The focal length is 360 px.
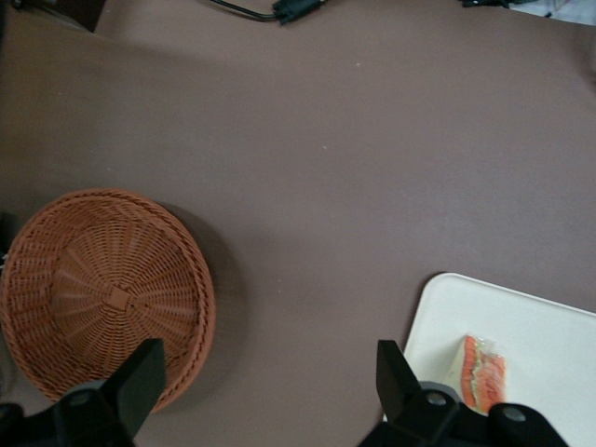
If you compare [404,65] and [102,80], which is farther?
[102,80]

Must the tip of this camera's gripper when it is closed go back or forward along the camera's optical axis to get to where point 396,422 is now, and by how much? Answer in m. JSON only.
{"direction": "back", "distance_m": 0.073}

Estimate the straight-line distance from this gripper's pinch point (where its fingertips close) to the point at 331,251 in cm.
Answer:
31.0

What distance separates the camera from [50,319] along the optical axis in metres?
0.499

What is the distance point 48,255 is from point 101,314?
0.108 meters

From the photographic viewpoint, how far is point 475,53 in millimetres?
441

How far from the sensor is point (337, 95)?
1.517 ft

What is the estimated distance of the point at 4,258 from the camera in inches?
19.78

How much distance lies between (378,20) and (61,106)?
44.8 cm

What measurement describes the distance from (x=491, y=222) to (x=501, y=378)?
18.1 centimetres

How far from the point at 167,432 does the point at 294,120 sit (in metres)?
0.463

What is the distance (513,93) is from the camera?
43.7 centimetres

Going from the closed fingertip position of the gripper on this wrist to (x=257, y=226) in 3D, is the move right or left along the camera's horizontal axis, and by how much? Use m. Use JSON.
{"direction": "left", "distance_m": 0.045}

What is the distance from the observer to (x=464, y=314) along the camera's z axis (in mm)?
448

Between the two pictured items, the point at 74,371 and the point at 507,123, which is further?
the point at 74,371

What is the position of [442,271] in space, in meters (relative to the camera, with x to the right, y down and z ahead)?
(0.179, 0.054, 0.453)

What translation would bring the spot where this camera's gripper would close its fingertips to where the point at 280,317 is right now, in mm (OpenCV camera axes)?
(-14, 65, 315)

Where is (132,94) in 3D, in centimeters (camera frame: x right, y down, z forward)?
(-23.1, -18.4, 49.4)

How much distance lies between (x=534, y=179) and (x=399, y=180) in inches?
6.35

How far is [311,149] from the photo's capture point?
46.8cm

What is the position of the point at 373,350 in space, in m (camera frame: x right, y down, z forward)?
(0.095, 0.158, 0.466)

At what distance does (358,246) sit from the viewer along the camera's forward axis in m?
0.464

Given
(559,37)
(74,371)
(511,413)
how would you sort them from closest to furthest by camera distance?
(511,413), (559,37), (74,371)

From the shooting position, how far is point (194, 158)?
48.6 cm

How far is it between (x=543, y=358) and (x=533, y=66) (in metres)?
0.355

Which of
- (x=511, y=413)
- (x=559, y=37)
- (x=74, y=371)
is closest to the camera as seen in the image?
(x=511, y=413)

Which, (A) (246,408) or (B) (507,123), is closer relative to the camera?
(B) (507,123)
